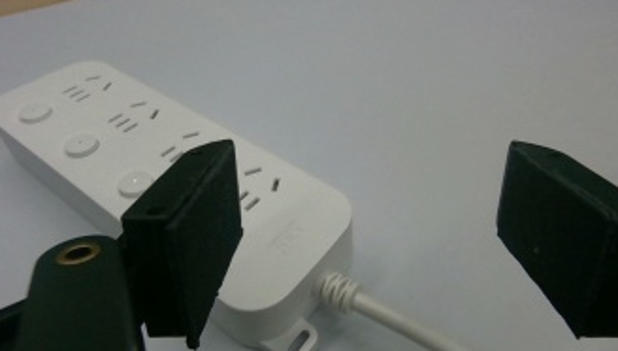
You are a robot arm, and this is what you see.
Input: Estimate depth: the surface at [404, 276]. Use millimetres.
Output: 183 millimetres.
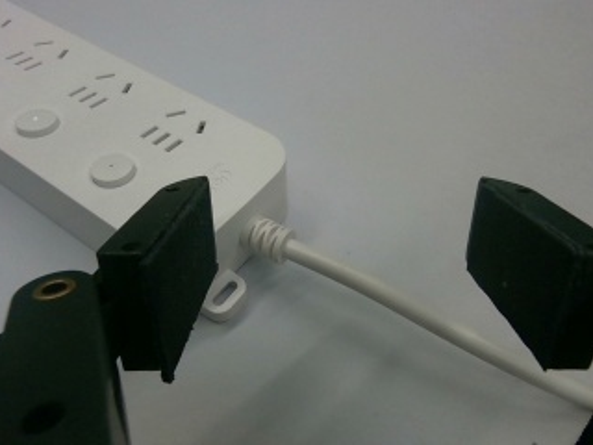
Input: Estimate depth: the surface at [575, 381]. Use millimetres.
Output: 128 millimetres.
